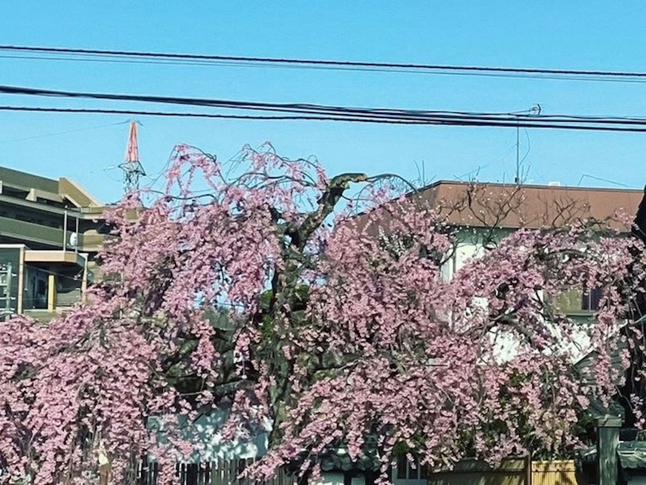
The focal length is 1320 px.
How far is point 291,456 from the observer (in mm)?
19171

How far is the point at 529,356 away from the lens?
21065 mm

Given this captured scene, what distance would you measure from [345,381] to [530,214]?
24198mm

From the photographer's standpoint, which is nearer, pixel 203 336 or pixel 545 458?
pixel 203 336

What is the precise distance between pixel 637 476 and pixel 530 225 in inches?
775

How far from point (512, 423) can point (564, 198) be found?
23295mm

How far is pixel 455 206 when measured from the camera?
2829 centimetres

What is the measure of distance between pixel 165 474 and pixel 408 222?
5.39m

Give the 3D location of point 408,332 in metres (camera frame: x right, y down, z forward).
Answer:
(1.30, 1.36, 19.98)

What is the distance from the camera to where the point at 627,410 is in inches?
985

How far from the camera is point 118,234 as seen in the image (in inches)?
818

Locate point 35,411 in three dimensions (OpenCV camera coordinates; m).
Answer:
(-4.05, 2.39, 18.87)

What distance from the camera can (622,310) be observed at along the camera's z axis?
2282 cm

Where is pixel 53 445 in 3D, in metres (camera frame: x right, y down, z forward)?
(-3.76, 2.83, 18.68)

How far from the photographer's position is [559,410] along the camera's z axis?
21605mm

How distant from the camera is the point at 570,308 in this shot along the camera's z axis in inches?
1240

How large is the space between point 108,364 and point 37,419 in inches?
49.5

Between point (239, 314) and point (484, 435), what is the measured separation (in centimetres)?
489

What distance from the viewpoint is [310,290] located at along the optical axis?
64.5 feet

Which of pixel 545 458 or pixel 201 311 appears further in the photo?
pixel 545 458

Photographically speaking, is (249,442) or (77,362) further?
(249,442)
